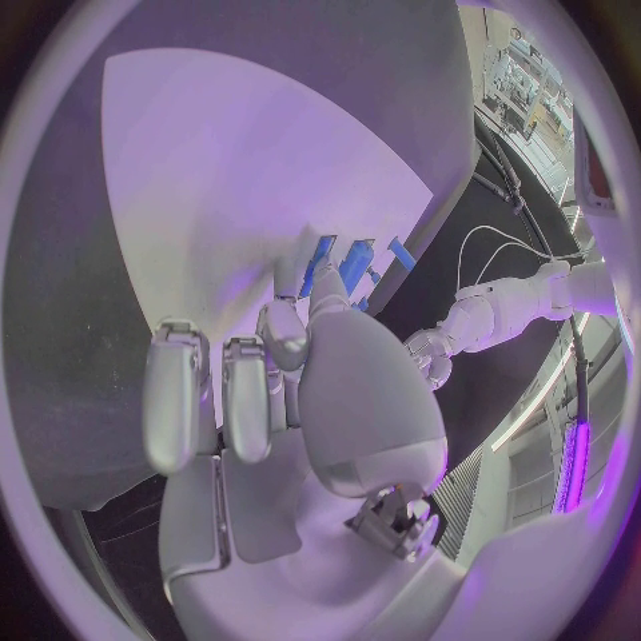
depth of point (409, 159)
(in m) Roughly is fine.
0.14

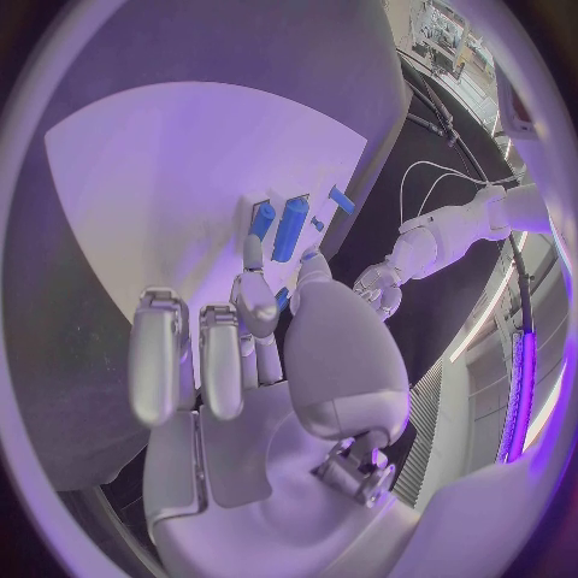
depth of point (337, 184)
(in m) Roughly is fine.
0.25

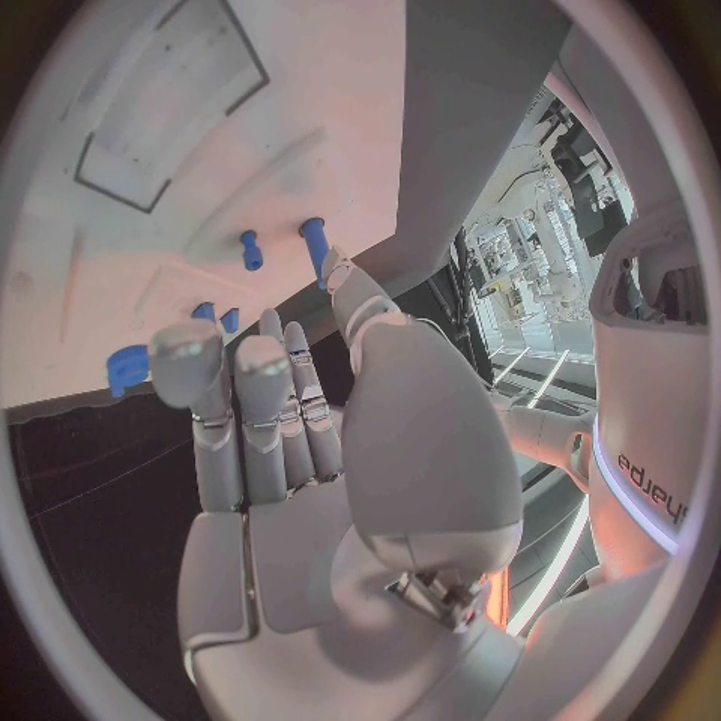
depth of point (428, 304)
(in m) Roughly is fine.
0.67

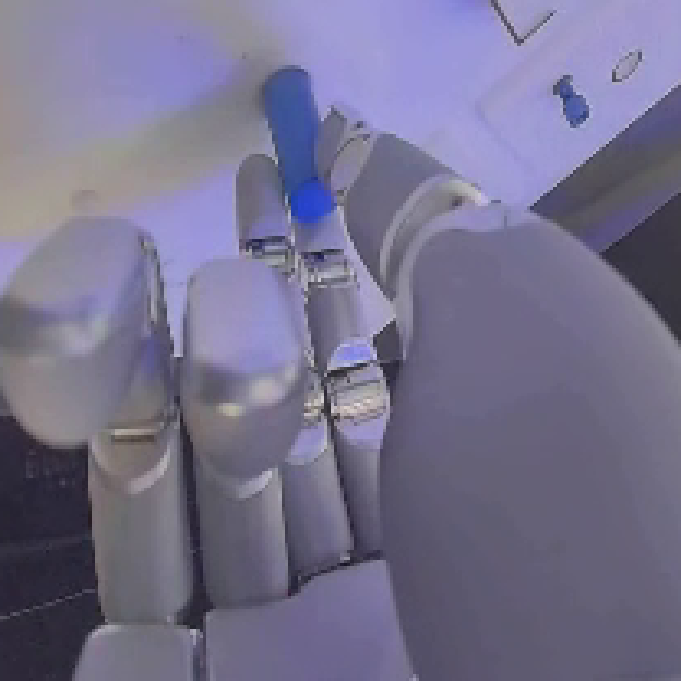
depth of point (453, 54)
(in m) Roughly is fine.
0.16

